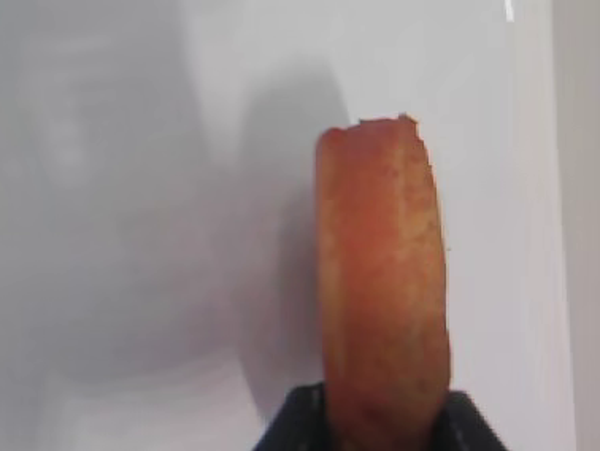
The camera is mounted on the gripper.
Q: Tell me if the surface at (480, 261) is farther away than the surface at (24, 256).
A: Yes
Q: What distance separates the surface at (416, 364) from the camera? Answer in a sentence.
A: The distance from the camera to the surface at (416, 364) comes out to 0.095 metres.
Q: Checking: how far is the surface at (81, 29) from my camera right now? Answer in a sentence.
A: From where the picture was taken, the surface at (81, 29) is about 0.164 metres away.
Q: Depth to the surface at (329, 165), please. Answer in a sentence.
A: Relative to the camera, the surface at (329, 165) sits at a depth of 0.105 metres.
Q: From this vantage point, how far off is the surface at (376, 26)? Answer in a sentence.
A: The image puts the surface at (376, 26) at a depth of 0.189 metres.
